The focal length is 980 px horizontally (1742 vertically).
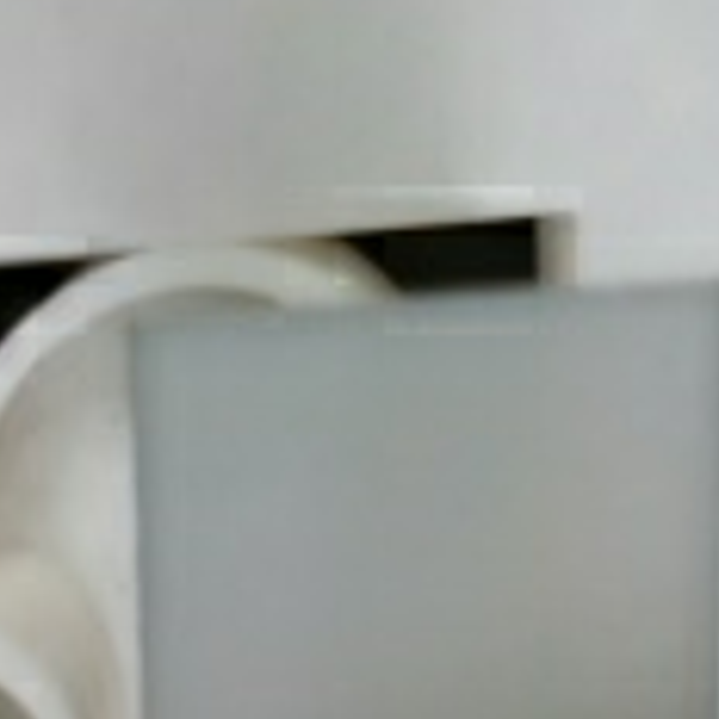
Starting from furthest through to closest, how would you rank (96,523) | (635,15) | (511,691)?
(96,523), (635,15), (511,691)

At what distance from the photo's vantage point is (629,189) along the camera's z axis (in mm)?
125

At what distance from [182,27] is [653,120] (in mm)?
60

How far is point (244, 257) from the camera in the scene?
0.414 ft

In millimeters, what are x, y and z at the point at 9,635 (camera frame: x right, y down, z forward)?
(-48, 21, 135)

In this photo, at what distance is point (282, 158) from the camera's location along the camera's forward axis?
0.12 m

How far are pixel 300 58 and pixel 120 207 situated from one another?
0.03 m

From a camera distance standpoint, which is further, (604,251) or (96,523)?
(96,523)

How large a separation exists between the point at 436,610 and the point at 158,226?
65 mm

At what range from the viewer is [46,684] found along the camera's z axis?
135mm

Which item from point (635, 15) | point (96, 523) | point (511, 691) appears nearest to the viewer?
point (511, 691)

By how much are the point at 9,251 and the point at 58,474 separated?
30 millimetres

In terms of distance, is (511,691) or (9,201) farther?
(9,201)

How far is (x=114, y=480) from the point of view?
0.15 m

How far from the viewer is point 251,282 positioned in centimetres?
12.7

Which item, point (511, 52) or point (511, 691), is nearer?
point (511, 691)

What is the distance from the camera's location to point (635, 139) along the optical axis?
12.4 centimetres

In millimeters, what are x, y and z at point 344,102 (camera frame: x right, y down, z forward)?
(-2, -18, 124)

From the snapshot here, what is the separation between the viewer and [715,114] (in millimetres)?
124

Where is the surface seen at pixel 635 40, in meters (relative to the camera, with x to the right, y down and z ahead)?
(0.035, -0.023, 0.123)

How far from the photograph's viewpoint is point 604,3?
12.3 cm
